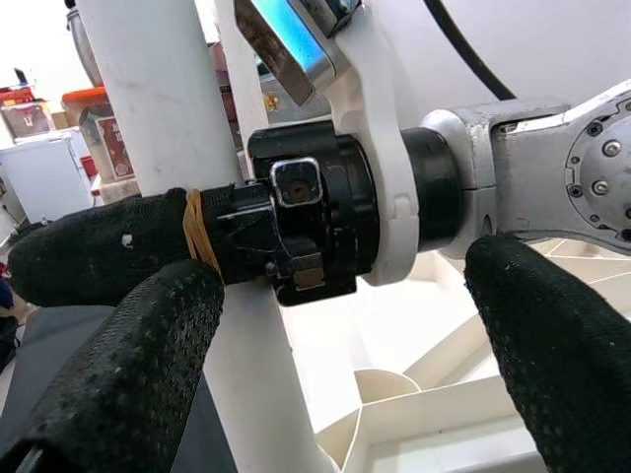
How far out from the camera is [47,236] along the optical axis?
11.6cm

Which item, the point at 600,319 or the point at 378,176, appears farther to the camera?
the point at 378,176

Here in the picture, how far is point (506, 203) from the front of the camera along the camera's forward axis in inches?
5.34

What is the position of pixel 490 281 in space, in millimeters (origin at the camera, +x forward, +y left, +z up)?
(90, -38, -11)

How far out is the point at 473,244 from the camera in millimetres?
101

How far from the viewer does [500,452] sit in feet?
0.75

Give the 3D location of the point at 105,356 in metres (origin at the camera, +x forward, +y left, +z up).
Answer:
(0.061, 0.033, -0.019)

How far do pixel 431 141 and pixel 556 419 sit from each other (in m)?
0.09

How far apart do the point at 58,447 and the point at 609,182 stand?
144 millimetres

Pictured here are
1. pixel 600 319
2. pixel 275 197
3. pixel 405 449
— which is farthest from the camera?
pixel 405 449

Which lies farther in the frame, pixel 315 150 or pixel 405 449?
pixel 405 449

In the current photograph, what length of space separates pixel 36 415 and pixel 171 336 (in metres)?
0.02

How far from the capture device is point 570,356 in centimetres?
6.6

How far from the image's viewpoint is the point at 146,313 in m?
0.07

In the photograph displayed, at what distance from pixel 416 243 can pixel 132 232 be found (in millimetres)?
85

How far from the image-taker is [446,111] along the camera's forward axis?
13.5 cm

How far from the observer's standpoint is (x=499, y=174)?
0.440 ft

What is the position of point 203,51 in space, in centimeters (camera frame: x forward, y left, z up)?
(11.7, 3.4, 5.3)

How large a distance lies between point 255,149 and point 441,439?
0.22 meters

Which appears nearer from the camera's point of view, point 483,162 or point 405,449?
point 483,162

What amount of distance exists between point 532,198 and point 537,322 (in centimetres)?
7.1

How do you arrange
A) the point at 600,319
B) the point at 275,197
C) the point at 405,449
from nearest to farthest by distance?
the point at 600,319, the point at 275,197, the point at 405,449

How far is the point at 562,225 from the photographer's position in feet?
0.43
